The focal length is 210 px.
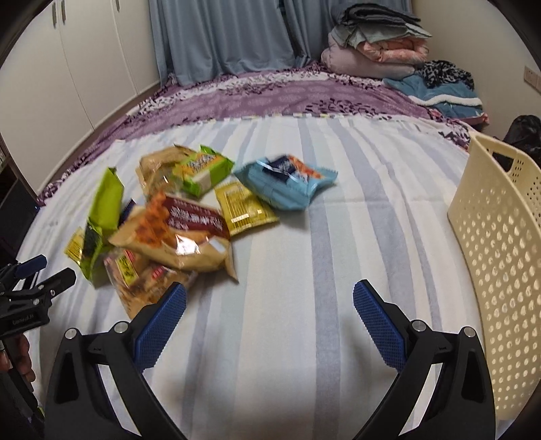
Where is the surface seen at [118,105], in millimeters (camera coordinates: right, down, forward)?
(-842, -651, 784)

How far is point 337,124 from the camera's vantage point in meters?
0.38

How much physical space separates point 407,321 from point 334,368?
7.8 centimetres

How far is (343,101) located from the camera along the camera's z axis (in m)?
0.66

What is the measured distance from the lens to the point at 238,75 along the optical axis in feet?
3.55

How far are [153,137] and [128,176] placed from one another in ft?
1.12

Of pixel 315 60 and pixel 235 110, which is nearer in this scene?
pixel 235 110

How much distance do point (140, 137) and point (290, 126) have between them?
62.5 centimetres

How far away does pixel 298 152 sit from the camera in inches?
11.63

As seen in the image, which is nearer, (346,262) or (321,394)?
(321,394)

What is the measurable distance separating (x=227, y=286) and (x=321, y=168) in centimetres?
16.7

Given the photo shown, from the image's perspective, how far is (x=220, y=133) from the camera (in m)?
0.39

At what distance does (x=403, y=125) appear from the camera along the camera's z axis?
0.51 meters

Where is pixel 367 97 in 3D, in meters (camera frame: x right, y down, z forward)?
(0.412, -0.529, 0.693)

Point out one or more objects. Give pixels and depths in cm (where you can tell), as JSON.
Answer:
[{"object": "brown chip bag", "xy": [179, 237], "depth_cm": 15.2}, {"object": "purple cover", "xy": [270, 94], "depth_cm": 74.8}, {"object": "cream perforated basket", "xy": [500, 257]}, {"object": "yellow packet", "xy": [243, 208], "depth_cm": 21.1}, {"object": "green pack", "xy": [202, 169], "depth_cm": 24.7}, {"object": "blue pack", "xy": [287, 184], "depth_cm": 18.2}]

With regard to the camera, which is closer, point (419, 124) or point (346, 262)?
point (346, 262)

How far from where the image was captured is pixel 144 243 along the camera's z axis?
131 mm

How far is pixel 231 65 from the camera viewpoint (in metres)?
1.10
